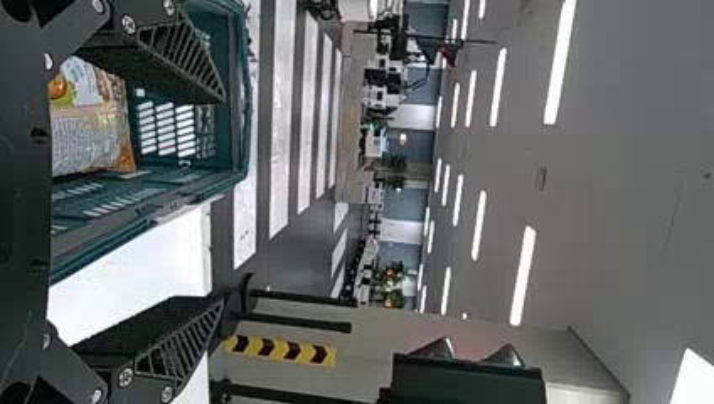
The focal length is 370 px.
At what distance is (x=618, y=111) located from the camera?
2711mm

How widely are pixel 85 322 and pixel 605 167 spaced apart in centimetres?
328.9

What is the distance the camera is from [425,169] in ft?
38.875

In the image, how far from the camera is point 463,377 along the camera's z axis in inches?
68.29

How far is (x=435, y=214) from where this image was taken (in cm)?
1132.6

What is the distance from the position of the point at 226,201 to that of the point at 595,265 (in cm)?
278.5

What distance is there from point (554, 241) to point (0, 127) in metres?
4.017

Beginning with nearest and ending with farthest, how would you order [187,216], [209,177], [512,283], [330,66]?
[209,177] → [187,216] → [512,283] → [330,66]

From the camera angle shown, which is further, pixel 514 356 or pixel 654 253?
pixel 654 253

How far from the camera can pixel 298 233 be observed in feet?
14.453

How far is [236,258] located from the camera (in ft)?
8.734

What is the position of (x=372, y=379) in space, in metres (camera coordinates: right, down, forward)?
(0.109, 1.233, 2.498)

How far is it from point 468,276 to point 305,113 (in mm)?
4515

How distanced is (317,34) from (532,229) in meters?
3.370

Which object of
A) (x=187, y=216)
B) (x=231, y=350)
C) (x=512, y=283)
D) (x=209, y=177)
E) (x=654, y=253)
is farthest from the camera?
(x=512, y=283)

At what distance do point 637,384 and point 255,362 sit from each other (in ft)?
8.160

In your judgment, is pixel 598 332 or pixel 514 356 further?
pixel 598 332

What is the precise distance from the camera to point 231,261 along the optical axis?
2.582 metres

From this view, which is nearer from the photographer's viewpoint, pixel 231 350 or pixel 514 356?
pixel 514 356

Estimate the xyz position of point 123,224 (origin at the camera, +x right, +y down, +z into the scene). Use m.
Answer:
(-0.171, 0.018, 0.266)

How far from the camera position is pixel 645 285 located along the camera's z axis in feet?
7.385

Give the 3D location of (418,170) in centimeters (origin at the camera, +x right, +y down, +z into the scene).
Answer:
(199.0, -95.8, 1188.8)

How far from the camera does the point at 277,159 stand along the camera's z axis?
131.73 inches
